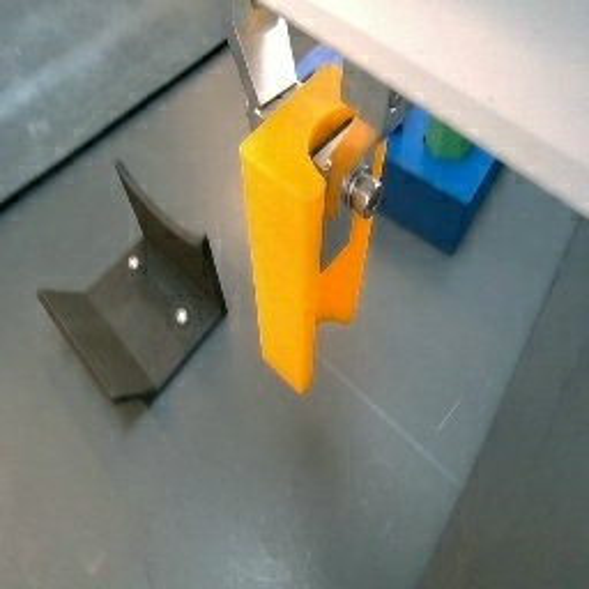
I need the depth offset of the spot at x=406, y=120 relative to the spot at x=245, y=511, please. Use m. A rough figure will do. Number only. 0.11
Could you estimate how far the spot at x=456, y=201 is from the camera, in m? A rough figure will do. Number only. 0.30
The spot at x=380, y=249 — depth, in m? A rough figure will do. Number only. 0.34
